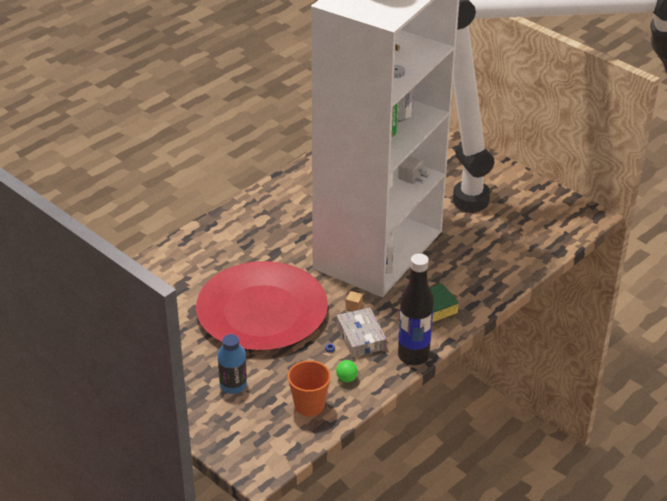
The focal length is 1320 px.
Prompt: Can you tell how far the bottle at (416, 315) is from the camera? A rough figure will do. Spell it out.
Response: Eight feet

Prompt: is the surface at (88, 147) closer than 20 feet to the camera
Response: Yes

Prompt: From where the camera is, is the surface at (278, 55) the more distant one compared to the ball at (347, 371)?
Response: Yes

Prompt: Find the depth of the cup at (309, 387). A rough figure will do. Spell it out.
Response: Eight feet

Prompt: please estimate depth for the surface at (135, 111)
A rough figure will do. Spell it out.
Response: Fourteen feet

